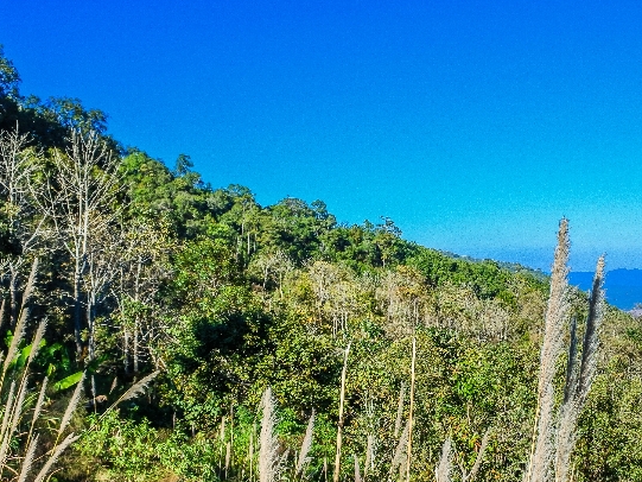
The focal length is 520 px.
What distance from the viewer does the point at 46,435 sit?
6911 mm

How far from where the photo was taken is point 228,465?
292 inches

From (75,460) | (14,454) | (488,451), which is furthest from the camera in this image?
(488,451)

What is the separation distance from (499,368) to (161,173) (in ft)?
161

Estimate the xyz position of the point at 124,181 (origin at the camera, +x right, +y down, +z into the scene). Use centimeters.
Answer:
(-1520, -450, 4571)

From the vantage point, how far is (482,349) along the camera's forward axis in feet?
38.1

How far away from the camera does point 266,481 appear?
1.90 meters

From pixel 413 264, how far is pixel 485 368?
4232 cm

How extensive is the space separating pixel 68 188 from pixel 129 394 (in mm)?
13959

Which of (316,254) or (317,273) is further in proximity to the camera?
(316,254)

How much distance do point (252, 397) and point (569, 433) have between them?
1044 cm

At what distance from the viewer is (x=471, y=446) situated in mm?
9182

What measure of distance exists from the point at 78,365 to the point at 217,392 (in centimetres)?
287

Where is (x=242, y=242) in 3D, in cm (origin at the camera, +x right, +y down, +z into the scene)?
(-610, 34, 4510)

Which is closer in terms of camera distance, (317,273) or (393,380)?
(393,380)

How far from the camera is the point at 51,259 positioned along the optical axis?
1651 centimetres

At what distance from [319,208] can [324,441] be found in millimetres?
61036

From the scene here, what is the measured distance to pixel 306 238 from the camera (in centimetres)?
5481

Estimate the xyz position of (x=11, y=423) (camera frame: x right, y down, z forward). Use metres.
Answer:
(-1.88, 1.15, 3.52)

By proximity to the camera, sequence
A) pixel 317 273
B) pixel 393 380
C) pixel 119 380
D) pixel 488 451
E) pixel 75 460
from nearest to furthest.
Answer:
1. pixel 75 460
2. pixel 488 451
3. pixel 393 380
4. pixel 119 380
5. pixel 317 273

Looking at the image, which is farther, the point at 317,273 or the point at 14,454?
the point at 317,273

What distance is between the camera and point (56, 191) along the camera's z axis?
20.4 m

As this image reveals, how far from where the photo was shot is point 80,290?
1593 centimetres
